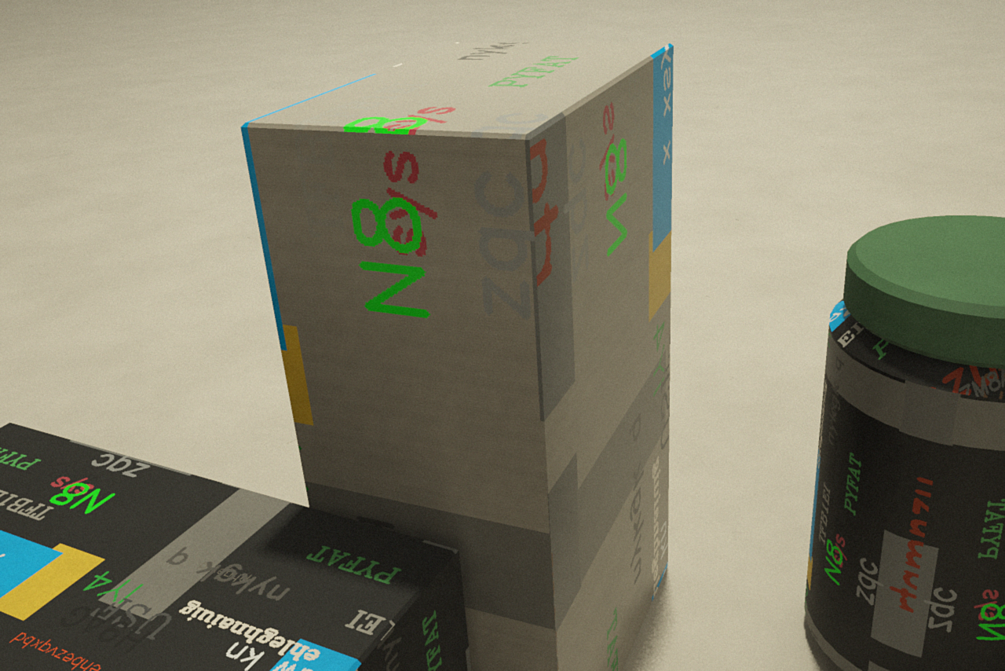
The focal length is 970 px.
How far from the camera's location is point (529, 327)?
0.615 feet

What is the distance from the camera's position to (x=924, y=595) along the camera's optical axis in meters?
0.24

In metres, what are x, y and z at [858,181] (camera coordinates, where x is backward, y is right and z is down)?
(-0.688, 0.253, -0.109)

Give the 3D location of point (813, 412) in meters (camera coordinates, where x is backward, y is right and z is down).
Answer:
(-0.407, 0.131, 0.032)

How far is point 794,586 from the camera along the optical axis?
31.1 cm

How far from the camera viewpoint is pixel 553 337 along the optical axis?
0.638 ft

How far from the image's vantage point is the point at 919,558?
9.36 inches

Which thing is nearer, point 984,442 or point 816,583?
point 984,442

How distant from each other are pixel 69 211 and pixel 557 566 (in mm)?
653

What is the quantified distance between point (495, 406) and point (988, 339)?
0.11 meters

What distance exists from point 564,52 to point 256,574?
147 millimetres

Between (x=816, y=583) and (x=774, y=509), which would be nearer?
(x=816, y=583)

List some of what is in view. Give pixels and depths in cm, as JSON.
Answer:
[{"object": "box", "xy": [487, 325], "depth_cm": 19.1}]

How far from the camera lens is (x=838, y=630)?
10.51 inches

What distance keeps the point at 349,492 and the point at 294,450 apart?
186mm

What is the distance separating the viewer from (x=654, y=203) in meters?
0.25

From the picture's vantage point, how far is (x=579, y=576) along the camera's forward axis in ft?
0.76

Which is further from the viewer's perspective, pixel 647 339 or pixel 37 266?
pixel 37 266
